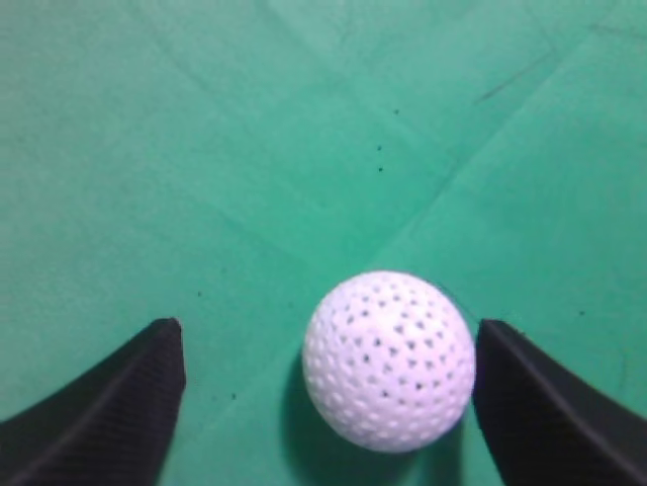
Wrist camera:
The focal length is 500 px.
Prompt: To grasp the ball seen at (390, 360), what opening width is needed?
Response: 4 cm.

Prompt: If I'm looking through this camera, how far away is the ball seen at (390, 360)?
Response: 10 cm.

